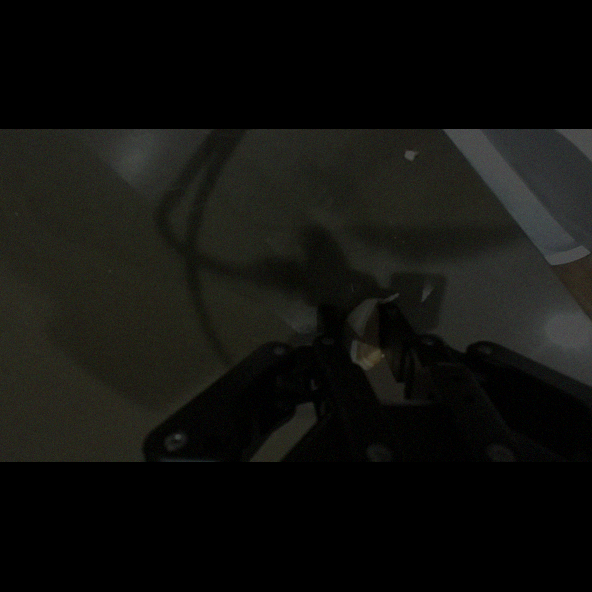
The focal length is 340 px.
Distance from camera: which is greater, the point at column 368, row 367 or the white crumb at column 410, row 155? point at column 368, row 367
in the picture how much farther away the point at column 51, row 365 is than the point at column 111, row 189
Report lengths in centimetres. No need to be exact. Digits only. 4
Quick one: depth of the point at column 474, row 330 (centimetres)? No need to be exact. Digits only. 17
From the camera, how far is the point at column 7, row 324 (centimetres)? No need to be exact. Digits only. 19
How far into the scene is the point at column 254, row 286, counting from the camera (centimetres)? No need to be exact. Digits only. 17
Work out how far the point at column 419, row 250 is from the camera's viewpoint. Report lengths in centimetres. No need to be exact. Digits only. 16
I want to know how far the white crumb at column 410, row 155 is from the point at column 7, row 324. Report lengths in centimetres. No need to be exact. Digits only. 22
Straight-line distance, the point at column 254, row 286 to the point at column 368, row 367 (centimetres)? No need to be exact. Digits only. 7
